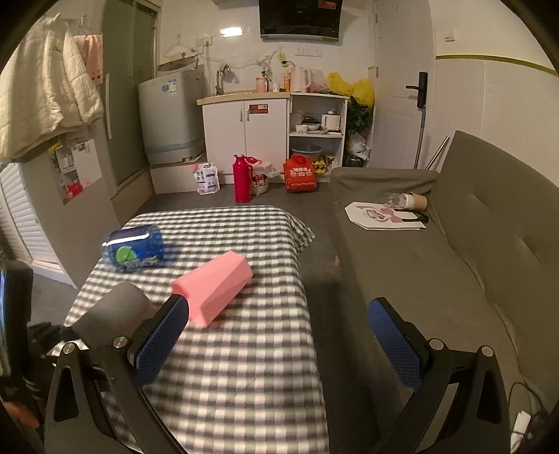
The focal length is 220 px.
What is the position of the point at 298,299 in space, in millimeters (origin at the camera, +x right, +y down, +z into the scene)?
(25, 87, 280)

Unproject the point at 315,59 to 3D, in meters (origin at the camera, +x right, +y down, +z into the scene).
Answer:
(0.337, -1.649, 1.512)

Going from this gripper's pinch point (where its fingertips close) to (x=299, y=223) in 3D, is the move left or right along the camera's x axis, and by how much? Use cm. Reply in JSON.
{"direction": "right", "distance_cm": 4.4}

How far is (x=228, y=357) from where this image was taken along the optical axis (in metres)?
0.21

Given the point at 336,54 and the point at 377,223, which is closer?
the point at 377,223

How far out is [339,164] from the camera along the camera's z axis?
1879mm

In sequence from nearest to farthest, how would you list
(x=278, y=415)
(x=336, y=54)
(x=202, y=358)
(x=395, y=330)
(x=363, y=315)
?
(x=395, y=330) → (x=278, y=415) → (x=202, y=358) → (x=363, y=315) → (x=336, y=54)

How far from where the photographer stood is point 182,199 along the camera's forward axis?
1.65m

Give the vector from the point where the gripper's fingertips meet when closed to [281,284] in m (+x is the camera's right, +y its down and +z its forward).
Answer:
(0.001, 0.035, 0.171)

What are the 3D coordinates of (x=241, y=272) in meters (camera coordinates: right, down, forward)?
(-0.049, 0.049, 0.271)

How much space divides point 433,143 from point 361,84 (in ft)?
3.23

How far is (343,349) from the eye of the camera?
662mm

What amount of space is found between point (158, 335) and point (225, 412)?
15.8 centimetres

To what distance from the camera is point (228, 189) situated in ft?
5.87

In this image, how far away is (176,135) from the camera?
1.48 meters

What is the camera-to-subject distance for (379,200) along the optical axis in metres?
0.91

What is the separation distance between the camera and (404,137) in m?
1.23

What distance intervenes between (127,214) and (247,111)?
127.0cm

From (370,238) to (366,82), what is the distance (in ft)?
5.28

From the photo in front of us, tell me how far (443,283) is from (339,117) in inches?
64.02

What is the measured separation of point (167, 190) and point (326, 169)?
1.48 meters

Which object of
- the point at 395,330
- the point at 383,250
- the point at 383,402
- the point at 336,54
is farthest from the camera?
the point at 336,54

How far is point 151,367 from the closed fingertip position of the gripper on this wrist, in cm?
8.6

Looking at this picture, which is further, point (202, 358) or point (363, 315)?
point (363, 315)

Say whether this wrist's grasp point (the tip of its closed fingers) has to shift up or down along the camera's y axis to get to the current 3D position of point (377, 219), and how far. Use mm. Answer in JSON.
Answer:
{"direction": "up", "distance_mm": 95}

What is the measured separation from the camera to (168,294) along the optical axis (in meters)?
0.28

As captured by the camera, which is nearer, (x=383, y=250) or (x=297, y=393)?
(x=297, y=393)
